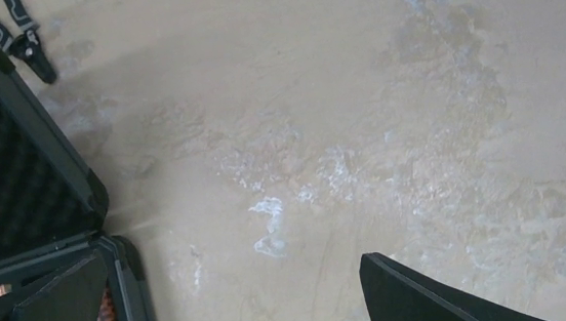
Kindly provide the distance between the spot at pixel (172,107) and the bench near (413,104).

248 mm

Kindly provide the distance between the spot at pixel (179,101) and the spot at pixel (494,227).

330 mm

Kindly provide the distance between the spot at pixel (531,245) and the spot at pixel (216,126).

312 mm

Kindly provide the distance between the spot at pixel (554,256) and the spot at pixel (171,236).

353 mm

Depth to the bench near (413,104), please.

441 mm

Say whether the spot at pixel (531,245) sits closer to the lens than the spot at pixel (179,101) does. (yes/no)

Yes

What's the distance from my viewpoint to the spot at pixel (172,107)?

476 mm

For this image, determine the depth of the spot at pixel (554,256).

408 mm

